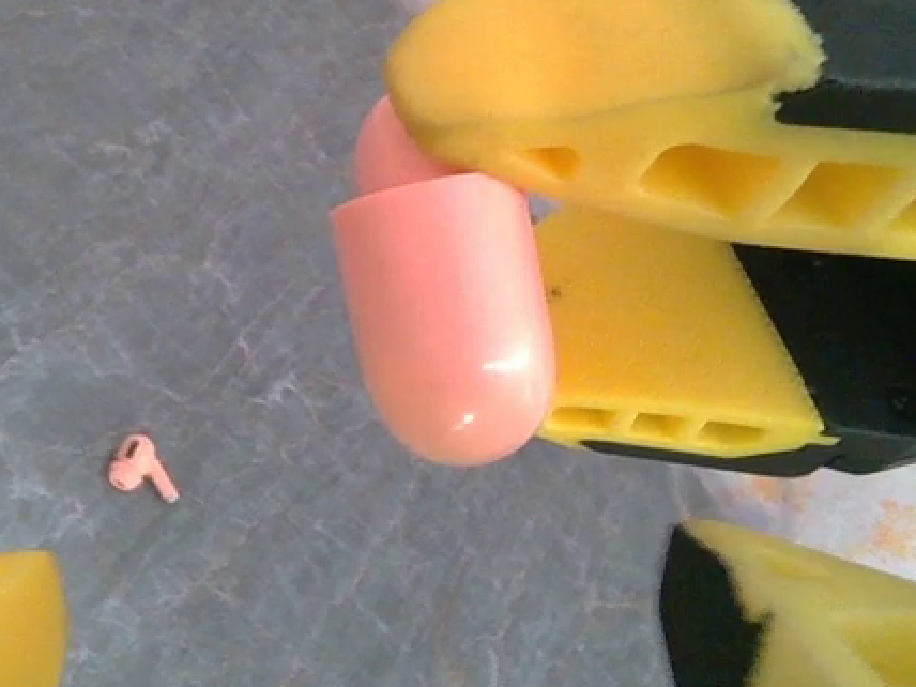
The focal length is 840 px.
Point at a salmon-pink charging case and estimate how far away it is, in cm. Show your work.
Pixel: (439, 272)
Endpoints: (419, 149), (474, 463)
Size in the image = sqrt((474 - 419)^2 + (463 - 149)^2) = 319 px
Real size: about 3.6 cm
Distance = focal length * real size / size in the image = 840 * 3.6 / 319 = 9.5 cm
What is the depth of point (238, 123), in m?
0.510
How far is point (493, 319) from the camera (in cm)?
9.2
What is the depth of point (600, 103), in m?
0.078
